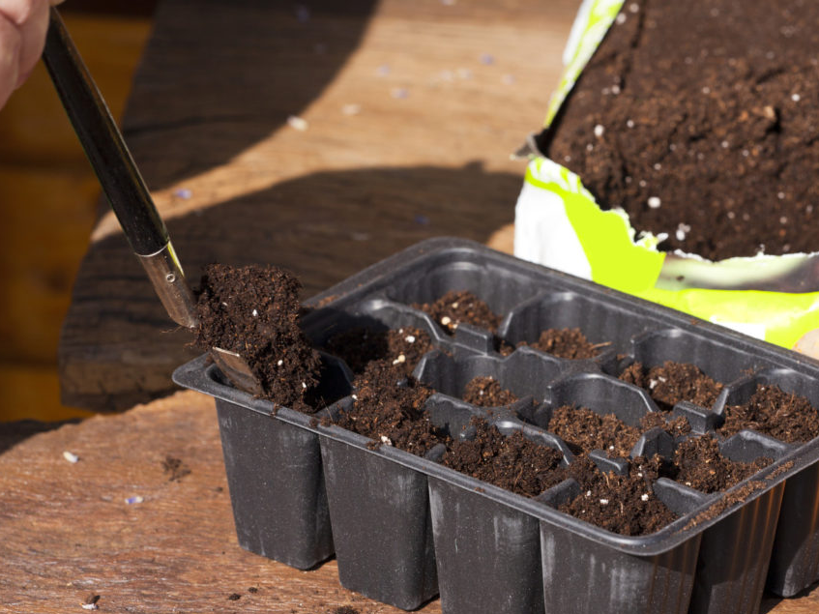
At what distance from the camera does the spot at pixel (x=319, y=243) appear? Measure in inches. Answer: 37.7
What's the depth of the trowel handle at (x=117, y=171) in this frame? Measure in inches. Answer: 26.0
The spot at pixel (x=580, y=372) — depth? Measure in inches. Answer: 28.4
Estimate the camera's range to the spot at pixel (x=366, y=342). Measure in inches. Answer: 29.5
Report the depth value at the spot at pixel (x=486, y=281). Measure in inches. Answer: 31.3
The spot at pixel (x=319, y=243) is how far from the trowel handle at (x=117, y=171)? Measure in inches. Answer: 11.9
